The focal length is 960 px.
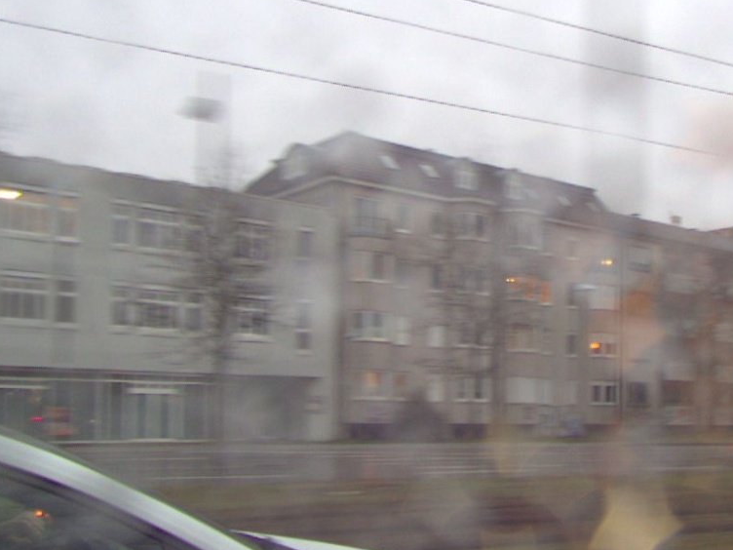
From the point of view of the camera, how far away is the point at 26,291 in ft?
129

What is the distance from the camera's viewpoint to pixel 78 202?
40.7m

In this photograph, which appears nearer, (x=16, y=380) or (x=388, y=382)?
(x=16, y=380)

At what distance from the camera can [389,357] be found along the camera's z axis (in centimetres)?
5081

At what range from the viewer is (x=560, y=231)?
59181 millimetres

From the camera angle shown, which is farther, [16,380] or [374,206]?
[374,206]

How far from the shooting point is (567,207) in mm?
59890

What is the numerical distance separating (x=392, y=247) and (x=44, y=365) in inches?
763

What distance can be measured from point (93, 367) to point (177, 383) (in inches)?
144

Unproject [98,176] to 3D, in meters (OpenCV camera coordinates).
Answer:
(-10.92, -3.80, 41.20)

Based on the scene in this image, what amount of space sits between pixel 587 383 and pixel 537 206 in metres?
11.2

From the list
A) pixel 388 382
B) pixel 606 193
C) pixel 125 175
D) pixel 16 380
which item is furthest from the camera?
pixel 388 382

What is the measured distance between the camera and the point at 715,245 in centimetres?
6857

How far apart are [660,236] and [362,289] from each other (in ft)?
84.0

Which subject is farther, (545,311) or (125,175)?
(545,311)

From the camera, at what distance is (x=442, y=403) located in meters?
52.5

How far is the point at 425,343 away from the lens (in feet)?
171

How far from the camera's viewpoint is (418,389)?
4982 cm

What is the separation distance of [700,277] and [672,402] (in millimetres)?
25629

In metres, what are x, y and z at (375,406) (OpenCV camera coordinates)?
(0.48, 6.47, 48.76)

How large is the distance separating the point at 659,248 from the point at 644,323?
6215mm

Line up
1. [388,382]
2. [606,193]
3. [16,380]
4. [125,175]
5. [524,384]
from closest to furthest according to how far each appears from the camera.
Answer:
[606,193] < [16,380] < [125,175] < [388,382] < [524,384]

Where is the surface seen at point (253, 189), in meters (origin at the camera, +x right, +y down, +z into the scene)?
(-5.15, -3.69, 45.81)
